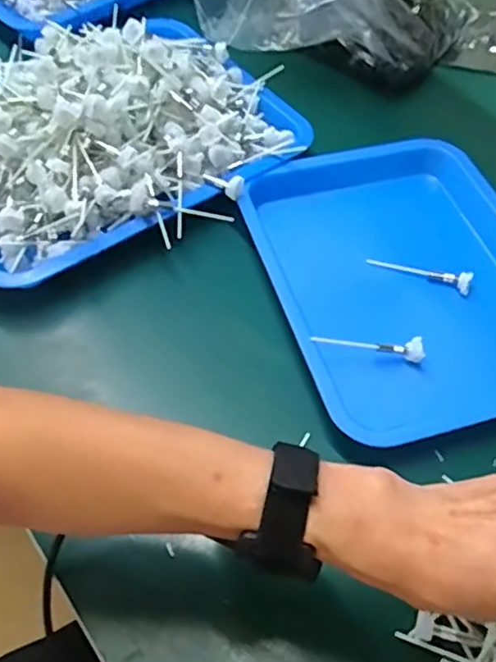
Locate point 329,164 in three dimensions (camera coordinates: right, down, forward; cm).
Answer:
(7.6, -15.5, 58.7)

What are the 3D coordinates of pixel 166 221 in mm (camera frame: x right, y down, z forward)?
(-67, -90, 516)

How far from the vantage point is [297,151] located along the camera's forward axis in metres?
0.58

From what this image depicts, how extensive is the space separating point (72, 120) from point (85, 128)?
1.4cm

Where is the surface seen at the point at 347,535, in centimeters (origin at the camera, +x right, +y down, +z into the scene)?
(4.5, 9.3, 28.0)

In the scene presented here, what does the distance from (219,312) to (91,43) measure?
0.26 m

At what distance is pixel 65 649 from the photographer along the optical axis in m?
0.51

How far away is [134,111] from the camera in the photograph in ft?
1.81

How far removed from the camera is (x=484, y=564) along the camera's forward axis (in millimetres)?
278

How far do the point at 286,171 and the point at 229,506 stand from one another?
0.37 meters

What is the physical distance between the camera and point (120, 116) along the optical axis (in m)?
0.54

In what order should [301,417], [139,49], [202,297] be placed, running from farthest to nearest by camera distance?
[139,49], [202,297], [301,417]

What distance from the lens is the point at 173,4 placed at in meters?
0.78

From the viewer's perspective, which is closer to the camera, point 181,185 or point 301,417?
point 301,417

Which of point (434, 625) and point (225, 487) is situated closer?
point (225, 487)

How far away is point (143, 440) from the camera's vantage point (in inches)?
11.09

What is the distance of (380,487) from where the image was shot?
0.973 ft

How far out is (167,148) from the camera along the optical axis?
545 millimetres

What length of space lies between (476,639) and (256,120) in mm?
468

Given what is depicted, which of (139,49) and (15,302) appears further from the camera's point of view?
(139,49)

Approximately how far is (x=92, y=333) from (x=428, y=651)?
1.101 feet

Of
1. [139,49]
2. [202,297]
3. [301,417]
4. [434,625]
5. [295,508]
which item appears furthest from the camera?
[139,49]

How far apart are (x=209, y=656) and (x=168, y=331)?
24.3 centimetres
